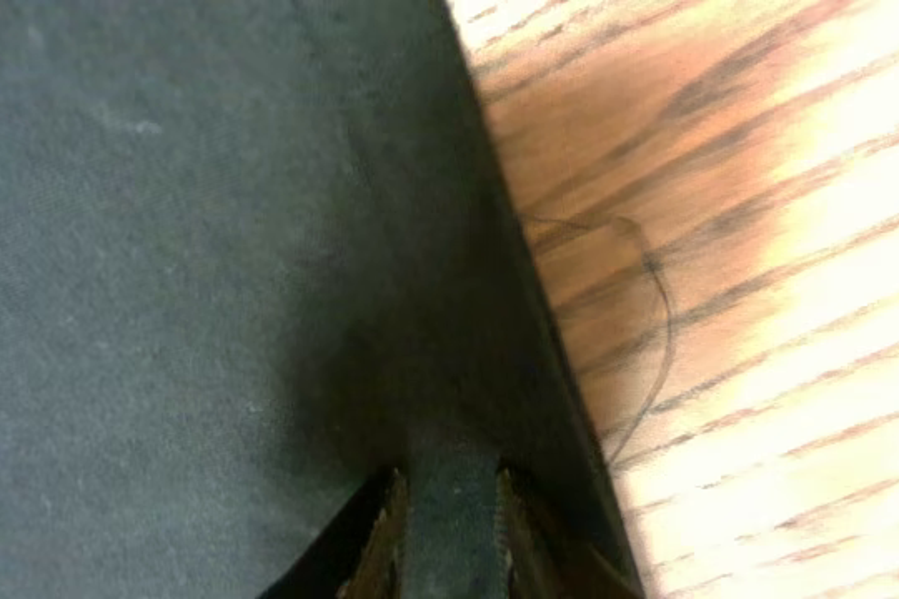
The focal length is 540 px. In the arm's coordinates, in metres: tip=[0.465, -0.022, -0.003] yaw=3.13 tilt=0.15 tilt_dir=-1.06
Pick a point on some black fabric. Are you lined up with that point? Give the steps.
Black fabric: at (233, 313)
Going straight down, the gripper lands at: (448, 495)
Gap right in the image: about -0.034 m
Gap up in the image: about 0.034 m
Image right, in the arm's axes = (cos(yaw), sin(yaw)) = (cos(3.13), sin(3.13)) = (-1.000, 0.012)
Image up, in the arm's axes = (-sin(yaw), cos(yaw)) = (-0.012, -1.000)
Move = gap right * image right + gap up * image up = -0.034 * (-1.000, 0.012) + 0.034 * (-0.012, -1.000) = (0.034, -0.034) m
Goal = tip + move = (0.465, -0.022) + (0.034, -0.034) = (0.499, -0.056) m
Distance to move = sqrt(0.034^2 + (-0.034)^2) = 0.048 m
Lined up (within 0.02 m)? 0.048 >= 0.02, so no
